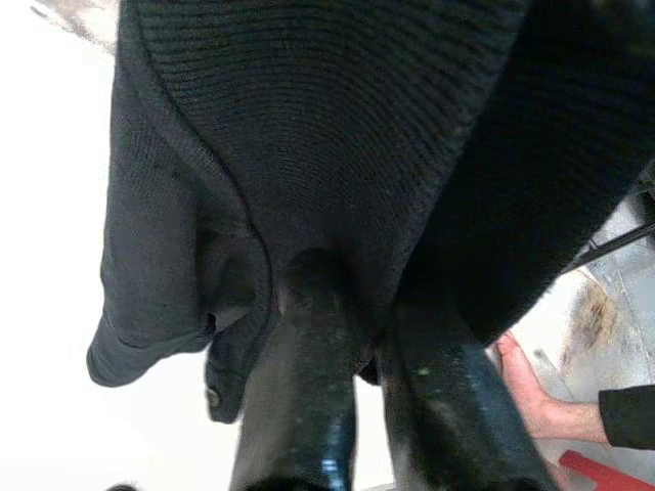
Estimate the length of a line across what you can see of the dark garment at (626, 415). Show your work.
Actual size: about 9.9 cm
Opposite edges: (626, 389), (626, 446)
Size in pixels = 446 - 389 = 57 px
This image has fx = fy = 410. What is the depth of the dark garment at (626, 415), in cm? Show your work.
Distance = focal length * actual size / size in pixels = 410 * 9.9 / 57 = 71.2 cm
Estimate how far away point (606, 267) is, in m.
0.985
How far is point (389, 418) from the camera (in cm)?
6.4
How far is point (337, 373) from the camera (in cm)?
5.8
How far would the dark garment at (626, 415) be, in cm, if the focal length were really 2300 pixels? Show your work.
Distance = focal length * actual size / size in pixels = 2300 * 9.9 / 57 = 399.5 cm
